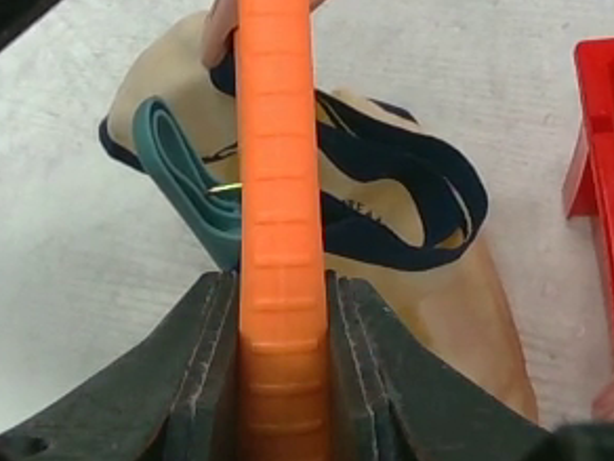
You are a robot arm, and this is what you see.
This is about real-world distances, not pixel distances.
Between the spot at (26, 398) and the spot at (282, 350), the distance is 290mm.
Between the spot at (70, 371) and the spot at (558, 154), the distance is 237mm.
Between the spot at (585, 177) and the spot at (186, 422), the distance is 264mm.
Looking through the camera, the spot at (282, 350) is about 114mm away.
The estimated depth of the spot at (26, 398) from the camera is 370mm.
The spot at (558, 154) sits 367mm from the camera.
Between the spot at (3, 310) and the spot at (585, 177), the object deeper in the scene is the spot at (3, 310).
